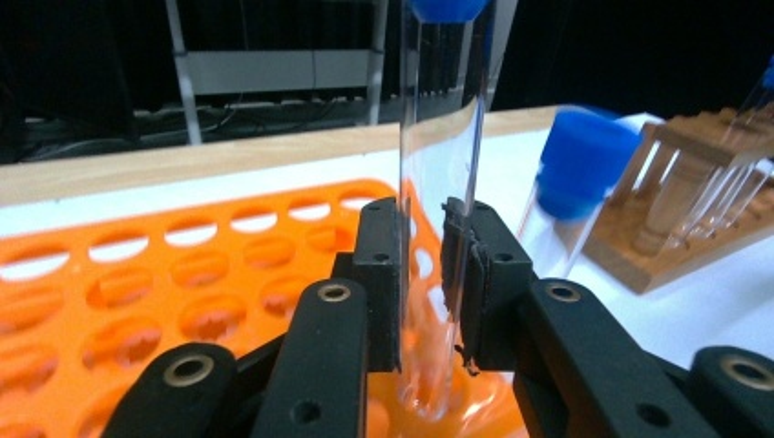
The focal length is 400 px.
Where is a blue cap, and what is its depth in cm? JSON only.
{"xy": [592, 143], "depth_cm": 6.9}
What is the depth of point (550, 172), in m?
0.08
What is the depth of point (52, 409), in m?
0.09
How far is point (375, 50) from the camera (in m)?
1.64
